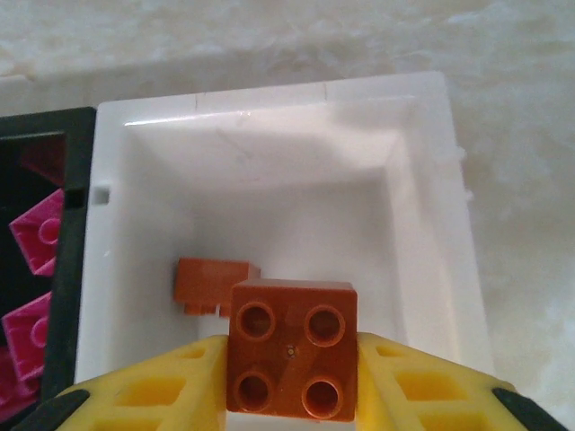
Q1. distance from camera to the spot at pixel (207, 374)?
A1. Somewhere near 2.7 inches.

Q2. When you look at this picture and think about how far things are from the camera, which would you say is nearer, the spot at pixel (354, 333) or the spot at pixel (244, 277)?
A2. That's the spot at pixel (354, 333).

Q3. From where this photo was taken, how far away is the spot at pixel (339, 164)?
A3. Maybe 6.7 inches.

